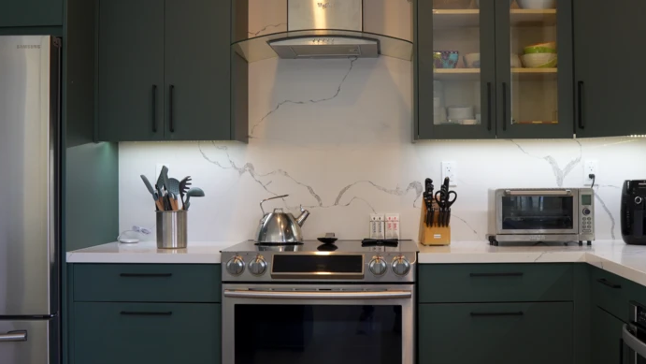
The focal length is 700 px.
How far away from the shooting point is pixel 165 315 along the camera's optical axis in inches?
112

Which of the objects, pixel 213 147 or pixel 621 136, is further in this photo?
pixel 213 147

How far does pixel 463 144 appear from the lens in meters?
3.33

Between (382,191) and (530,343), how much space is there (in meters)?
1.03

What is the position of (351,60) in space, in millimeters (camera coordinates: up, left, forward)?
(595, -139, 3389)

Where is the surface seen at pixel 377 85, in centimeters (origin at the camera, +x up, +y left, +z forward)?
(47, -27, 338)

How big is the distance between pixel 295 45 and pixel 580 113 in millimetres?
1278

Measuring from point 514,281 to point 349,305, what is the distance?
659mm

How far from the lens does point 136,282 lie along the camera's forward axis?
286cm

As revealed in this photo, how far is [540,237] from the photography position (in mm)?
2986

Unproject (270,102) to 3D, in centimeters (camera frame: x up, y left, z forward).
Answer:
(39, 25, 343)

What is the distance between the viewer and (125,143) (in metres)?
3.50

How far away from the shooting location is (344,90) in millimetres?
3394

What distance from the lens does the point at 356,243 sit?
3183 mm

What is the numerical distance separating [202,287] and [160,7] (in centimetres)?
128

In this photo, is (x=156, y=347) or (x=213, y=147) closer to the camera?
(x=156, y=347)

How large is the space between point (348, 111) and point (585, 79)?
3.64ft

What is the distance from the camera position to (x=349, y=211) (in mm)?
3391

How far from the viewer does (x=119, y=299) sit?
9.41ft

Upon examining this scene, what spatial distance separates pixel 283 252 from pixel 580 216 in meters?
1.28

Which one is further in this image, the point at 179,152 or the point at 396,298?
the point at 179,152
